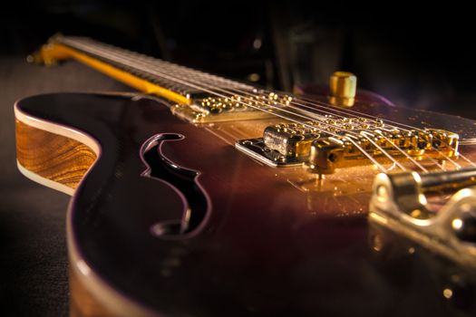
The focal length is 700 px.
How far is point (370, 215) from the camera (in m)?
0.383
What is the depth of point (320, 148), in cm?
42.2
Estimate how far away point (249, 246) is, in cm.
35.9
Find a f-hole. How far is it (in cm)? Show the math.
Location: (179, 184)
Edges: (157, 135), (190, 232)
Size in pixels = sqrt((190 - 157)**2 + (232 - 135)**2) = 102 px
Real size ~ 6.2 cm
Distance from the camera = focal length * real size / size in pixels = 700 * 6.2 / 102 = 42.5 cm
